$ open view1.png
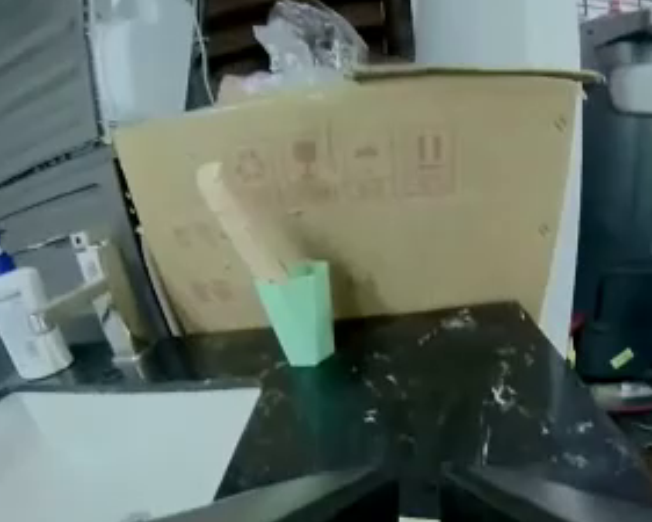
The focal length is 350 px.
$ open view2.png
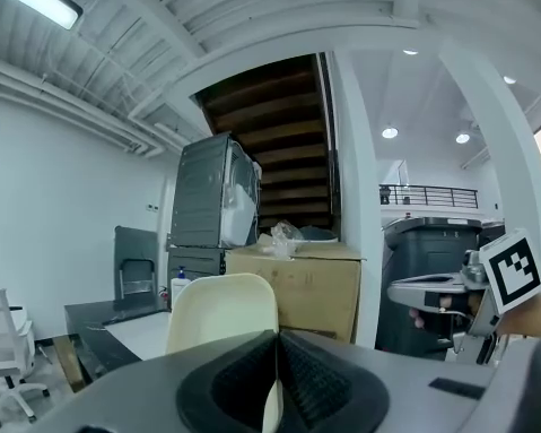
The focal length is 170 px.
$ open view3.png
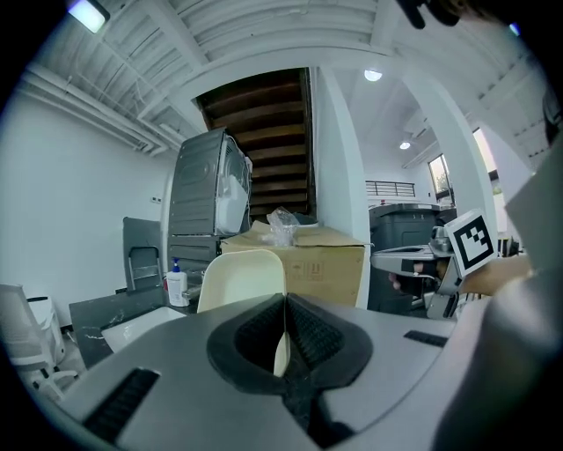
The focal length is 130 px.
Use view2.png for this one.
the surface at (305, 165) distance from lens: 201.2 centimetres.
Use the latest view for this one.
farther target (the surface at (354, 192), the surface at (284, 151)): The surface at (284, 151).
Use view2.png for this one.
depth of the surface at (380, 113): 367.4 centimetres.
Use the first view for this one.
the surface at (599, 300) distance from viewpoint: 67.3 centimetres.
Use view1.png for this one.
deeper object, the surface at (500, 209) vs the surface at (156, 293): The surface at (156, 293).
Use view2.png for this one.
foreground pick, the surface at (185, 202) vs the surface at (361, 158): The surface at (361, 158).
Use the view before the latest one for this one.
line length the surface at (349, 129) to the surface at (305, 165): 108.8 centimetres.
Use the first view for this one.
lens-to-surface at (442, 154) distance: 33.2 centimetres.
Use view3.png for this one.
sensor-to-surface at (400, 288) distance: 17.9 centimetres.
